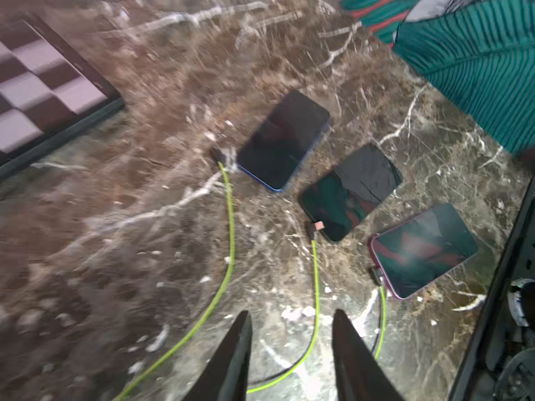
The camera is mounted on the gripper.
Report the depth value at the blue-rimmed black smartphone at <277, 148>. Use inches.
About 11.4 in.
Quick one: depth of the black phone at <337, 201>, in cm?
About 27.9 cm.
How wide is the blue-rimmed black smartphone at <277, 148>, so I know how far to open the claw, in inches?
About 2.7 in.
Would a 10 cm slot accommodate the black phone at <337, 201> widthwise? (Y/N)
Y.
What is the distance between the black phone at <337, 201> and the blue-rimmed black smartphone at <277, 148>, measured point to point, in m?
About 0.099 m.
